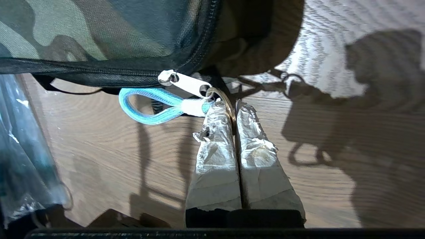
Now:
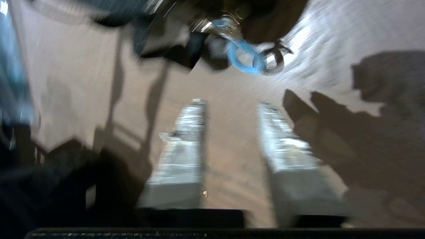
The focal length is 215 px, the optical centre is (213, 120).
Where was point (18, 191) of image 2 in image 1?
out of view
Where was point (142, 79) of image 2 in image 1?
[170, 140]
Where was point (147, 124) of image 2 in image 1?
[183, 184]
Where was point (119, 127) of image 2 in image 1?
[153, 190]
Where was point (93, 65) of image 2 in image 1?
[116, 138]
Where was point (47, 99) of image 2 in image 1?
[76, 177]
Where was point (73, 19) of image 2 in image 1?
[89, 100]
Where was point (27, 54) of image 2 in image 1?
[50, 140]
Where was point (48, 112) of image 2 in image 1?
[78, 190]
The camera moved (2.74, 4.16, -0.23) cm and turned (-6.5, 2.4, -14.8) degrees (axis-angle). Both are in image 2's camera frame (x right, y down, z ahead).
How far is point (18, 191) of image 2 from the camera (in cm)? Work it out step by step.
In image 1: out of view, so can't triangulate
Depth by eye ≈ 33.1 cm
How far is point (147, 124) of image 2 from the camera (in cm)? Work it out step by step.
In image 1: (183, 184)
Lens distortion: small
Without the rotation = (183, 184) rotated by (6.5, -2.4, 14.8) degrees = (163, 148)
Parallax in y = 148 - 124 = 24 px
Pixels from centre = 148 - 120 = 28 px
Depth = (focal length · move down - pixels from centre · move ahead) / parallax = (215 · 4.16 - 28 · (-0.23)) / 24 = (894.4 - (-6.44)) / 24 = 900.84 / 24 = 37.5 cm
